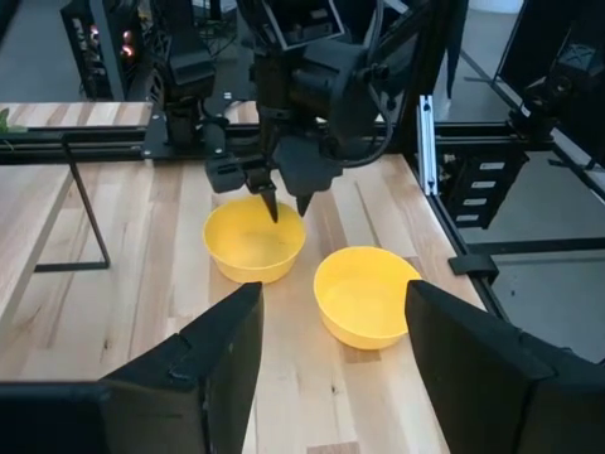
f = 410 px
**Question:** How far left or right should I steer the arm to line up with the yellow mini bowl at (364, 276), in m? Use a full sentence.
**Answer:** For the fingers to line up with the yellow mini bowl at (364, 276), the hand should shift 0.064 meters right.

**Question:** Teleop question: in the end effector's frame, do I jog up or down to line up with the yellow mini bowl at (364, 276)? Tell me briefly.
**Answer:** Move the gripper down.

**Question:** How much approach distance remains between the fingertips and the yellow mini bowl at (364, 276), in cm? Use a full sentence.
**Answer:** The yellow mini bowl at (364, 276) lies ahead of the gripper tips, along the gripper axis, by 34.0 centimeters.

